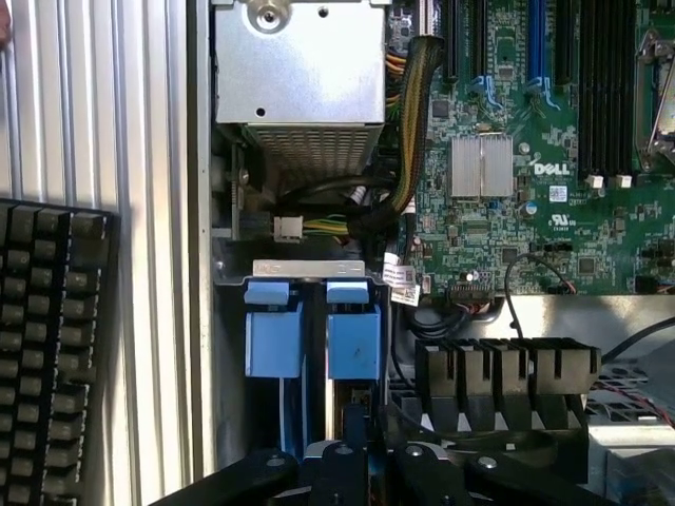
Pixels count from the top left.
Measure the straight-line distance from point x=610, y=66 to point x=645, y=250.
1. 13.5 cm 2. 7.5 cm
1
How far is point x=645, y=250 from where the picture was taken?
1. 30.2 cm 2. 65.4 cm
1
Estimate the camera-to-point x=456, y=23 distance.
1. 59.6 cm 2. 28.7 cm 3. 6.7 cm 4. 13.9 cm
2
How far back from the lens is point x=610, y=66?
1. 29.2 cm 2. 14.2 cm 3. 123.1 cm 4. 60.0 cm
1
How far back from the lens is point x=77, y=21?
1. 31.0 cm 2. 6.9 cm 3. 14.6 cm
1
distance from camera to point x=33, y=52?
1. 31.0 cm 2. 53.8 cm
1
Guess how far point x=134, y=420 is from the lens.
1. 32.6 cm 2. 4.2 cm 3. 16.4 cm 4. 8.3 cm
1
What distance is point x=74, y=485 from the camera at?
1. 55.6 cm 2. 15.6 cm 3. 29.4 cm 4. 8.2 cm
3
